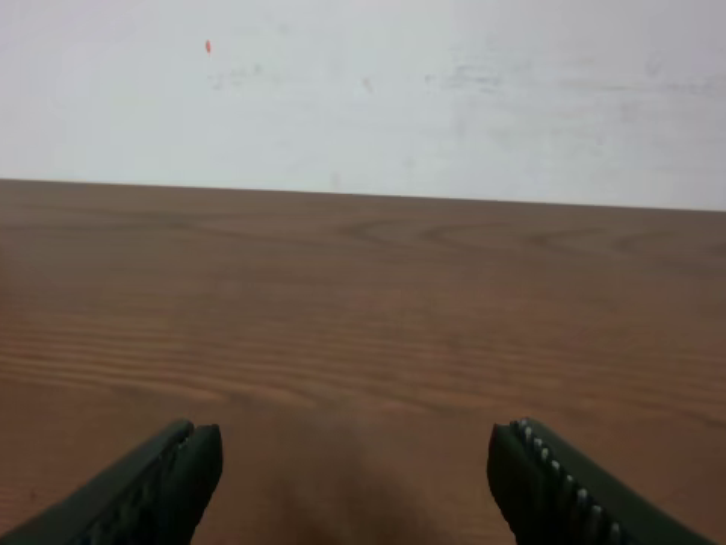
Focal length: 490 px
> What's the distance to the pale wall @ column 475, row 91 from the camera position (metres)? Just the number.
0.548
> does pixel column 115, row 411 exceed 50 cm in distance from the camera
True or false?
False
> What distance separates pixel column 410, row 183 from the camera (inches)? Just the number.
24.0
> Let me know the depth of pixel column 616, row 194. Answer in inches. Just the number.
23.6
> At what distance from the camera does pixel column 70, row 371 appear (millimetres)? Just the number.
343
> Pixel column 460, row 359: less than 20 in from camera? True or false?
True
